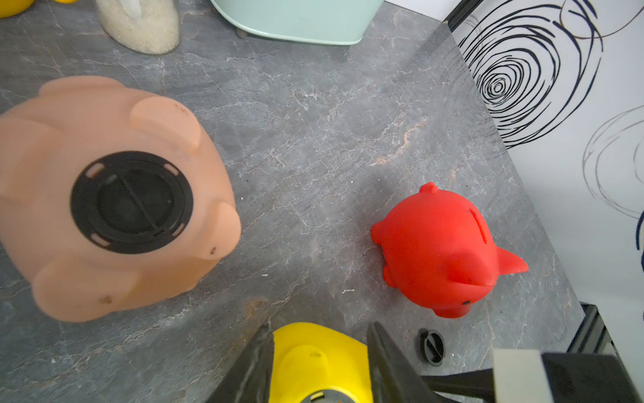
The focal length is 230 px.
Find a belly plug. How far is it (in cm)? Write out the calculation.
Position in the image: (131, 201)
Endpoints: (131, 151), (131, 254)
Apparent size = 254 - 151 = 103 px
Actual size ≈ 4.4 cm
Depth = focal length × actual size / apparent size = 230 × 4.4 / 103 = 9.8 cm
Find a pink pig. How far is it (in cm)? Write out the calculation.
Position in the image: (104, 195)
Endpoints: (81, 77), (139, 306)
Apparent size = √((139 - 81)² + (306 - 77)²) = 236 px
Actual size ≈ 11.1 cm
Depth = focal length × actual size / apparent size = 230 × 11.1 / 236 = 10.8 cm
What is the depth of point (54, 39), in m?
0.187
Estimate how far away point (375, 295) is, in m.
0.256
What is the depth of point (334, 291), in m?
0.236
